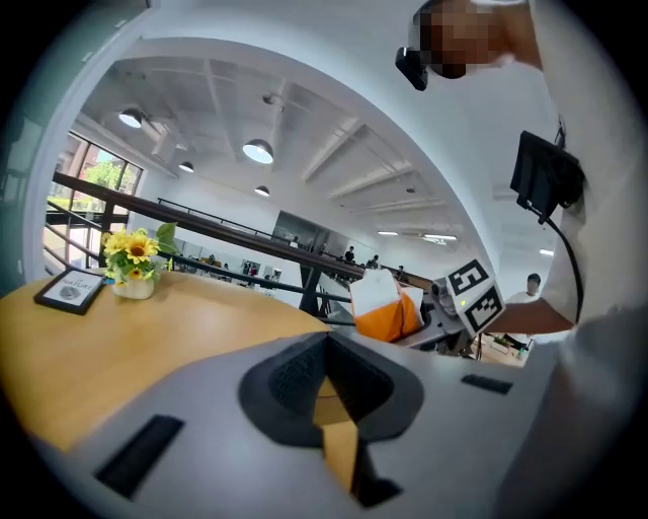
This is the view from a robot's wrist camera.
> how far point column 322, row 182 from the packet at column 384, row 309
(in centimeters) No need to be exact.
575 cm
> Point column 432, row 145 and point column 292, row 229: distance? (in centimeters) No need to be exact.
520 cm
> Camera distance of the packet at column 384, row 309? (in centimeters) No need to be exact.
18 cm
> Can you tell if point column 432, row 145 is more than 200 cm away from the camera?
No
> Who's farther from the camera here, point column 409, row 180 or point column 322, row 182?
Point column 322, row 182
